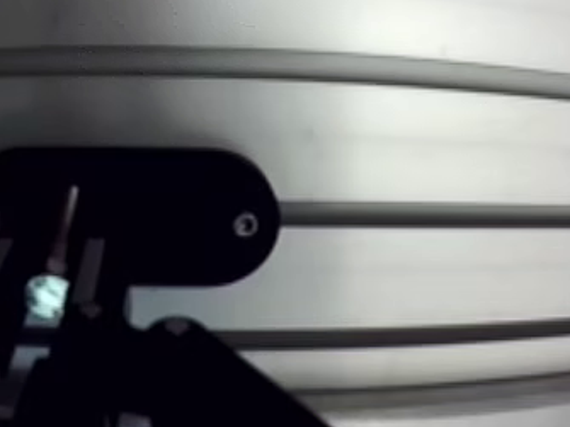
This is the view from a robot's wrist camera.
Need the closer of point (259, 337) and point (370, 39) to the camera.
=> The nearer one is point (370, 39).
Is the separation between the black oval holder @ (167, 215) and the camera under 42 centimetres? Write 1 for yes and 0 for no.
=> 1
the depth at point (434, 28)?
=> Around 20.6 centimetres.
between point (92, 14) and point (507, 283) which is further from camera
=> I think point (507, 283).
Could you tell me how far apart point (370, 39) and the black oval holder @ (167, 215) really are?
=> About 8.6 centimetres apart.
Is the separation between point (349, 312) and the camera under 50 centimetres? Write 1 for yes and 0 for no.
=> 1
